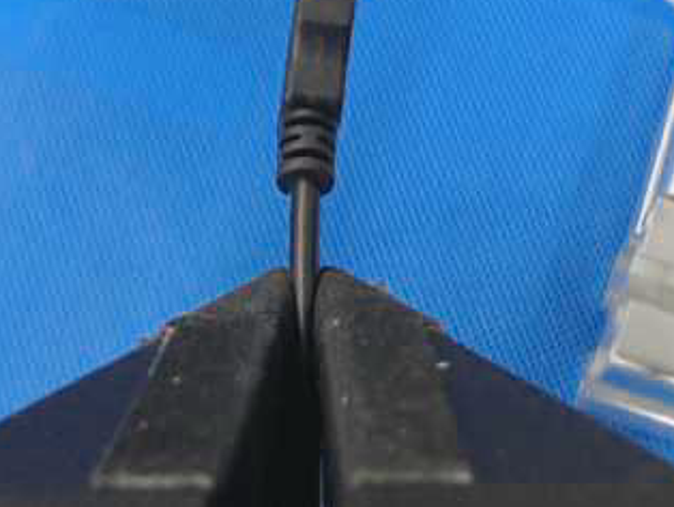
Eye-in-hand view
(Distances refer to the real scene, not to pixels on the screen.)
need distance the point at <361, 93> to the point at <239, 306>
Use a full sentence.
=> The straight-line distance between the point at <361, 93> and the point at <239, 306> is 5 inches.
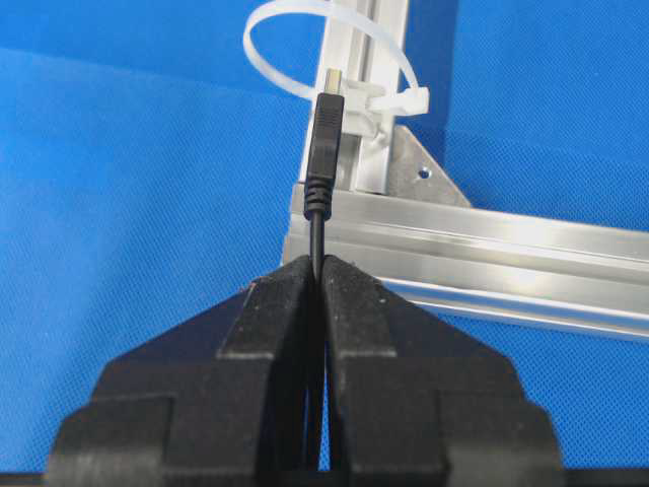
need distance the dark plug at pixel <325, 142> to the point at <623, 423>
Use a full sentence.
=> The straight-line distance between the dark plug at pixel <325, 142> and the point at <623, 423> is 6 inches.
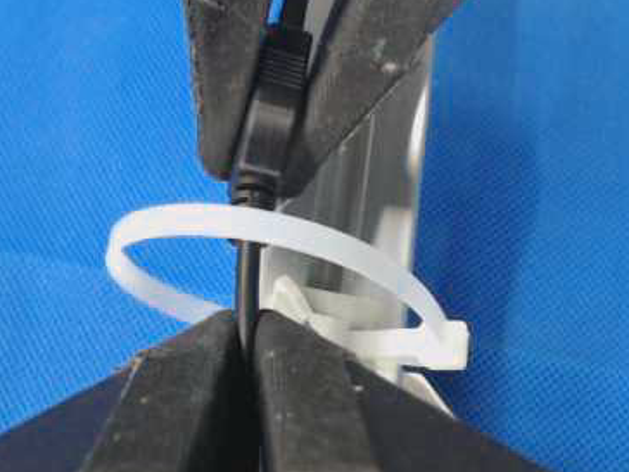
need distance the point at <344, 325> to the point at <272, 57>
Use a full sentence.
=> The straight-line distance between the point at <344, 325> and the point at <272, 57> is 2 inches.
